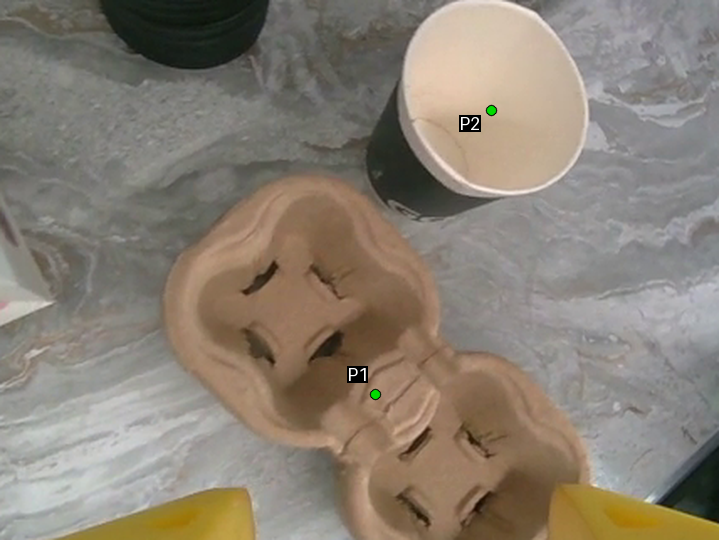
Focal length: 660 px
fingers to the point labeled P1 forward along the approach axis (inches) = 6.6
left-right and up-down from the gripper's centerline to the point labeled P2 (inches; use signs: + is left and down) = [-1.9, -0.1]
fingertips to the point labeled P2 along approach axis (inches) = 10.8
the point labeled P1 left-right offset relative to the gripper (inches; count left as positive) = 0.4
